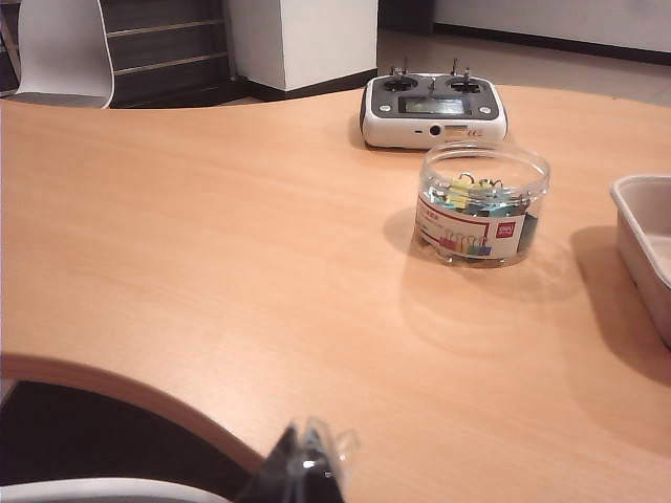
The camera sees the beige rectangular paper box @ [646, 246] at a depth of 304 mm.
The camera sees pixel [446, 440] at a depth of 246 mm.
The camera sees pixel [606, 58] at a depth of 4482 mm.
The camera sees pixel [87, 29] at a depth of 1775 mm.
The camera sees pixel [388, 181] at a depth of 507 mm.
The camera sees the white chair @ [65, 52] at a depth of 1827 mm.
